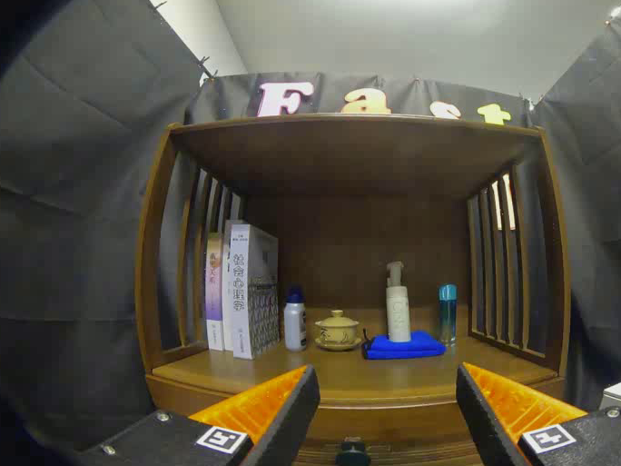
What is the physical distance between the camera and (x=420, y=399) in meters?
0.26

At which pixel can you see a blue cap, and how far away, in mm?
[295,296], 524 mm

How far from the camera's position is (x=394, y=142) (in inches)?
15.74

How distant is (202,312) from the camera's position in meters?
0.48

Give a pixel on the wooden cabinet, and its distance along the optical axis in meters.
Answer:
[351, 266], 0.644 meters

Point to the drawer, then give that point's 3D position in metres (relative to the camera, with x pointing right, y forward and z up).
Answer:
(389,431), at (0.068, 0.248, -0.248)

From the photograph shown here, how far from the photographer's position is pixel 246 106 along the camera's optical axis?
4.529 ft

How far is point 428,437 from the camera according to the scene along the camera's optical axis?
0.780 ft

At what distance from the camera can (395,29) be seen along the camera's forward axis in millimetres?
1816

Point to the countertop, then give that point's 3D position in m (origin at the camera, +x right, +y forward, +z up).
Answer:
(359, 375), at (0.058, 0.365, -0.226)

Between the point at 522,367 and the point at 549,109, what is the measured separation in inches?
63.23

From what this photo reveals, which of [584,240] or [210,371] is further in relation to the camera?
[584,240]

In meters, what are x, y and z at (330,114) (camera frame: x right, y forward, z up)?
(0.019, 0.364, 0.177)

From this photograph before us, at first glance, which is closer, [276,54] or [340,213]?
[340,213]

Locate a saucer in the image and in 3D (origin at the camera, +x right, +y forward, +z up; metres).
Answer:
(338, 347), at (0.040, 0.494, -0.233)

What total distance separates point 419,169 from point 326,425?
47.0 centimetres

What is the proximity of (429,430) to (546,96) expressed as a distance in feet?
6.06

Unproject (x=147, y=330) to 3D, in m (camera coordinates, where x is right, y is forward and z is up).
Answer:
(-0.226, 0.332, -0.138)

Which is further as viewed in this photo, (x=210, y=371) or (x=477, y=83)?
(x=477, y=83)

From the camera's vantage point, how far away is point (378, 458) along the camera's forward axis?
0.789 feet

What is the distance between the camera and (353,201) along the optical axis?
0.68m

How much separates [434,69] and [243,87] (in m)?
1.71
